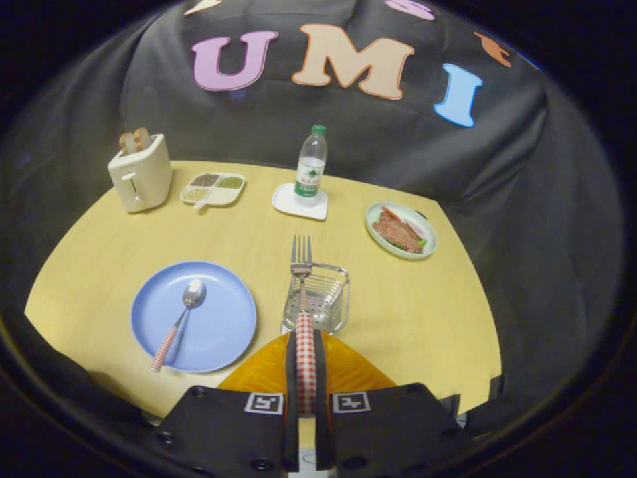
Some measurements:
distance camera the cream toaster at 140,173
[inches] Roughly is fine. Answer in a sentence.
The estimated depth of the cream toaster at 140,173 from the camera is 14 in.
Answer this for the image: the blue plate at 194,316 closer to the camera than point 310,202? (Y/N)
Y
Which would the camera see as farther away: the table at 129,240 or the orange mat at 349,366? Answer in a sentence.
Between the table at 129,240 and the orange mat at 349,366, the greater distance from the camera belongs to the table.
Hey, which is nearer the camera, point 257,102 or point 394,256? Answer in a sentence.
The nearer to the camera, of point 257,102 and point 394,256, is point 394,256.
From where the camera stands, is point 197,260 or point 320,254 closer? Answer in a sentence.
Depth-wise, of point 197,260 and point 320,254, the nearer is point 197,260.
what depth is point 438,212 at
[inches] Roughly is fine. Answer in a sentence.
Along the camera's viewing axis, point 438,212 is 26 in out.
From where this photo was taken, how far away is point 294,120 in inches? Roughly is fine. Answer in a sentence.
Point 294,120 lies at roughly 24 in from the camera.
